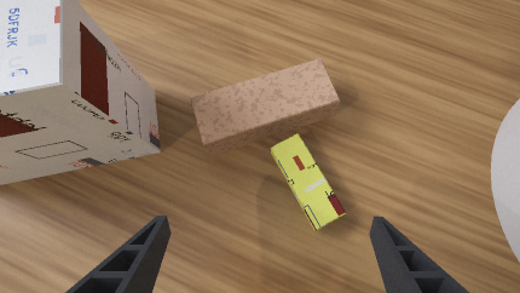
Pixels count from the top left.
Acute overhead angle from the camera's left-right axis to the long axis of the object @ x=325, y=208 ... 62°
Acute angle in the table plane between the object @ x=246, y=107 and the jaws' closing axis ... 19°
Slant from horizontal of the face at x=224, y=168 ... 0°
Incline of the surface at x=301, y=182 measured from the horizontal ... 0°
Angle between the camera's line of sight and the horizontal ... 73°
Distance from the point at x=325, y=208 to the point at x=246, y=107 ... 8.2cm
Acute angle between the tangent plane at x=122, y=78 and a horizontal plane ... 90°
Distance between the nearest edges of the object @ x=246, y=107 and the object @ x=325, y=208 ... 0.8cm
